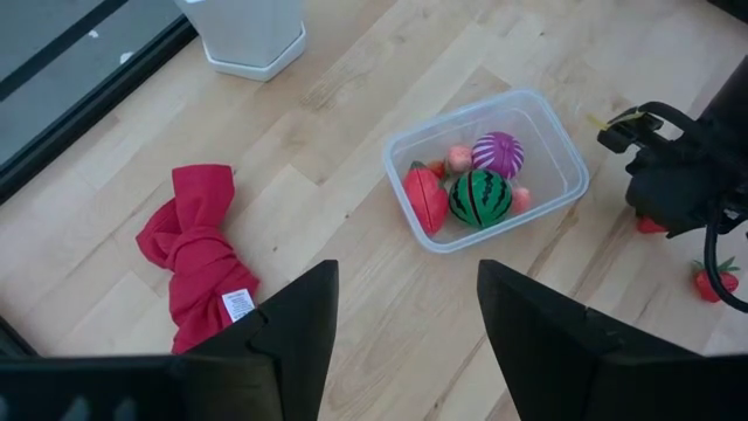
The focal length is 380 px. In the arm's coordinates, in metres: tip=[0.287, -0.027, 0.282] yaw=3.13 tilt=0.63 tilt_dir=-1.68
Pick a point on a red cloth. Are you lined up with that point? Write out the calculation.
Red cloth: pixel (199, 263)
Where the gripper would land if it went straight down: (368, 310)
Offset right in the picture: about -0.158 m
Offset up in the picture: about 0.040 m
Picture right, in the arm's axes = (cos(yaw), sin(yaw)) = (cos(3.13), sin(3.13)) = (-1.000, 0.012)
Picture up, in the arm's axes = (-sin(yaw), cos(yaw)) = (-0.012, -1.000)
Move = offset right * picture right + offset up * picture up = -0.158 * (-1.000, 0.012) + 0.040 * (-0.012, -1.000) = (0.158, -0.042) m
New position = tip + move = (0.287, -0.027) + (0.158, -0.042) = (0.445, -0.069) m
Length of the move = sqrt(0.158^2 + (-0.042)^2) = 0.163 m
Lined up (within 0.02 m)? 0.163 >= 0.02, so no
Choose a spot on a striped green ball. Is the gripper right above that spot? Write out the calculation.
Striped green ball: pixel (480, 195)
Where the gripper would land if it went straight down: (368, 310)
Offset right in the picture: about 0.105 m
Offset up in the picture: about 0.105 m
Picture right, in the arm's axes = (cos(yaw), sin(yaw)) = (cos(3.13), sin(3.13)) = (-1.000, 0.012)
Picture up, in the arm's axes = (-sin(yaw), cos(yaw)) = (-0.012, -1.000)
Move = offset right * picture right + offset up * picture up = 0.105 * (-1.000, 0.012) + 0.105 * (-0.012, -1.000) = (-0.106, -0.104) m
New position = tip + move = (0.287, -0.027) + (-0.106, -0.104) = (0.181, -0.131) m
Length of the move = sqrt((-0.106)^2 + (-0.104)^2) = 0.148 m
Lined up (within 0.02 m)? 0.148 >= 0.02, so no
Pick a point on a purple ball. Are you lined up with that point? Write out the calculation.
Purple ball: pixel (499, 152)
Where the gripper would land if it went straight down: (368, 310)
Offset right in the picture: about 0.134 m
Offset up in the picture: about 0.160 m
Picture right, in the arm's axes = (cos(yaw), sin(yaw)) = (cos(3.13), sin(3.13)) = (-1.000, 0.012)
Picture up, in the arm's axes = (-sin(yaw), cos(yaw)) = (-0.012, -1.000)
Move = offset right * picture right + offset up * picture up = 0.134 * (-1.000, 0.012) + 0.160 * (-0.012, -1.000) = (-0.136, -0.158) m
New position = tip + move = (0.287, -0.027) + (-0.136, -0.158) = (0.151, -0.185) m
Length of the move = sqrt((-0.136)^2 + (-0.158)^2) = 0.208 m
Lined up (within 0.02 m)? 0.208 >= 0.02, so no
